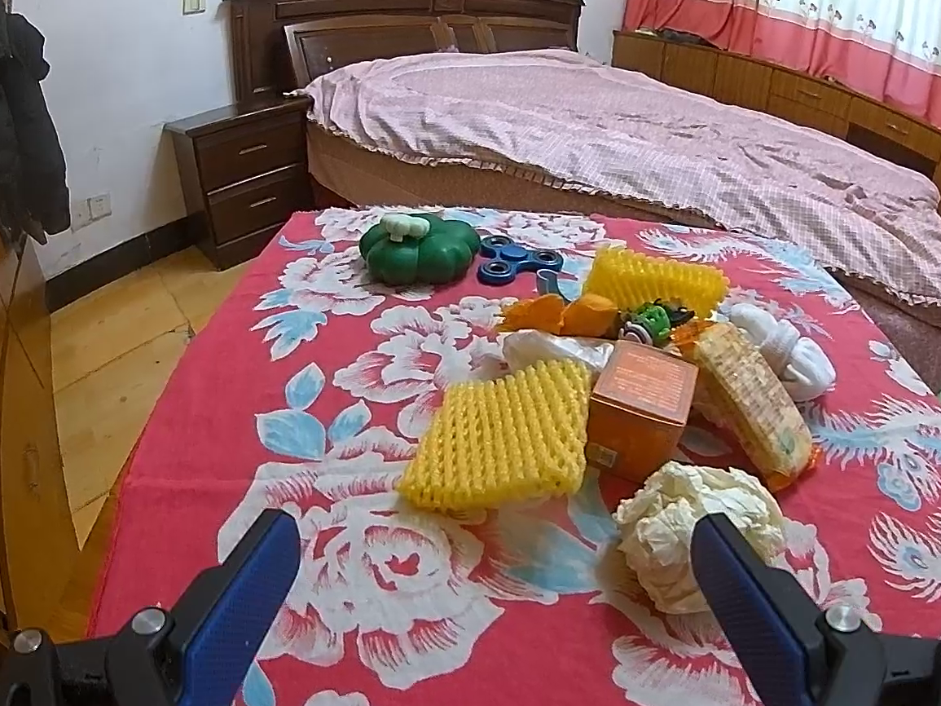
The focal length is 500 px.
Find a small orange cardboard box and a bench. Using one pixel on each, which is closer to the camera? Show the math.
Small orange cardboard box: at (639, 407), depth ≈ 20.9 cm
Bench: at (358, 651), depth ≈ 16.3 cm
Comparison: 16.3 < 20.9
Answer: bench
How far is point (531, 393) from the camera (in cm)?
23.1
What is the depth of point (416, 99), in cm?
129.7
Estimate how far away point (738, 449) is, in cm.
25.0
